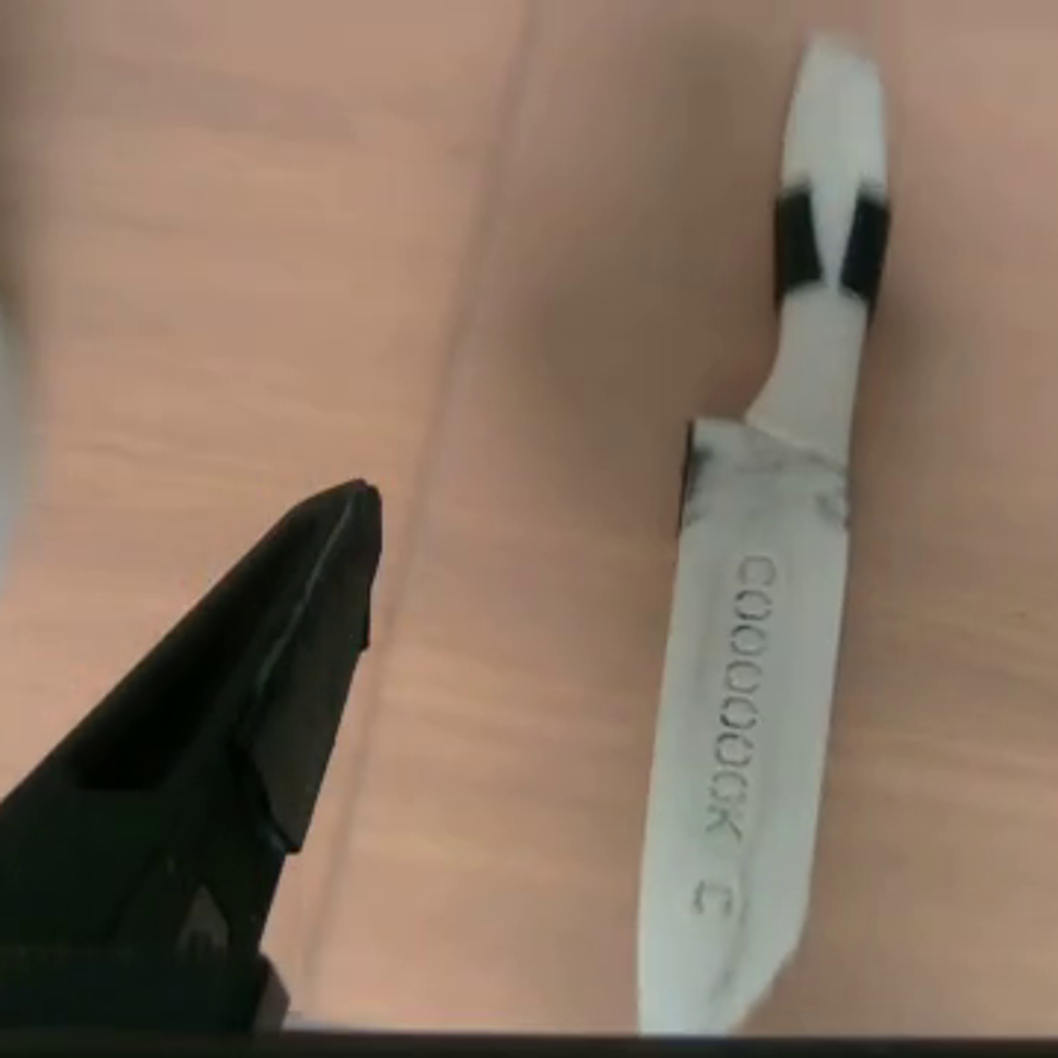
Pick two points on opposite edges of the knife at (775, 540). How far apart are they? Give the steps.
True size ≈ 3.9 cm
Edges: (679, 529), (848, 549)
Size in the image = √((848 - 679)² + (549 - 529)²) = 170 px
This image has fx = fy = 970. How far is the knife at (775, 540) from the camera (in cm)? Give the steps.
Depth = focal length × true size / size in the image = 970 × 3.9 / 170 = 22.3 cm
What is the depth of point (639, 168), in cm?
25.2
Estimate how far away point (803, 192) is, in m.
0.231
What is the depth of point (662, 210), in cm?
25.0
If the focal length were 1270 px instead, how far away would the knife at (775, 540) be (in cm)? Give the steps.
Depth = focal length × true size / size in the image = 1270 × 3.9 / 170 = 29.1 cm
